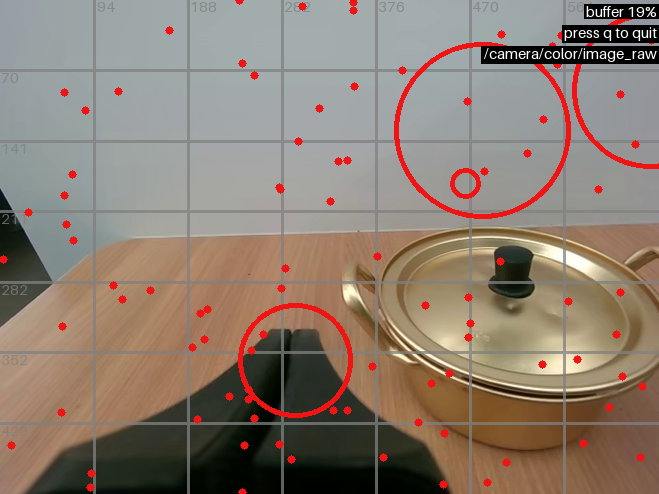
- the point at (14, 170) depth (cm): 47.8
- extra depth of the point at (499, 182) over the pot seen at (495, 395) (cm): 26.5
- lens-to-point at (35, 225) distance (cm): 51.8
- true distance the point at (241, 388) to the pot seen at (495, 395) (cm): 15.6
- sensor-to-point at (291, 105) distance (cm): 42.7
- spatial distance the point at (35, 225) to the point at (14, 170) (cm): 7.7
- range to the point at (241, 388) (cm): 7.9
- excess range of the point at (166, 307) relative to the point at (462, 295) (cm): 13.4
